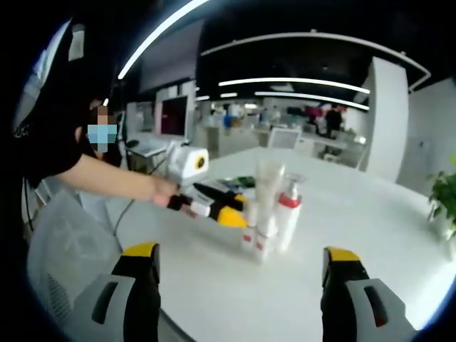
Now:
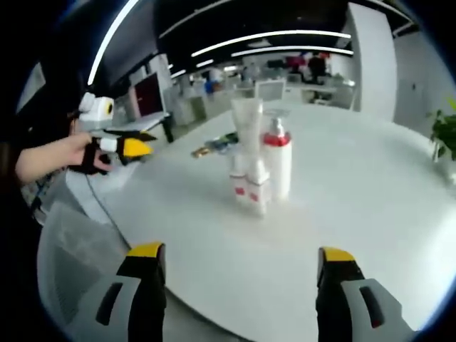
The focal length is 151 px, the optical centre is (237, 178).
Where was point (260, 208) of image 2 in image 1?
[262, 256]
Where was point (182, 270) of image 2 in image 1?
[178, 295]
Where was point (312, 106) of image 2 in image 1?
[322, 163]
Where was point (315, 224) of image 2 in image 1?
[307, 276]
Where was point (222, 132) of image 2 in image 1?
[235, 173]
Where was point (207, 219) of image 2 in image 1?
[210, 255]
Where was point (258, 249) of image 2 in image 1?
[253, 291]
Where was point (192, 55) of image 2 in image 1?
[219, 84]
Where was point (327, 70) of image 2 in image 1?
[341, 125]
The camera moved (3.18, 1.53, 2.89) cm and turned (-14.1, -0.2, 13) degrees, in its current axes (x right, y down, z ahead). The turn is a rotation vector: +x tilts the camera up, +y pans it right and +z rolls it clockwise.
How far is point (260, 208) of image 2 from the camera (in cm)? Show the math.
Match in image 1: (262, 256)
Lens distortion: too large to triangulate
Depth ≈ 24.2 cm
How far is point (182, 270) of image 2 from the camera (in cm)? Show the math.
Match in image 1: (178, 295)
Lens distortion: too large to triangulate
Depth ≈ 19.9 cm
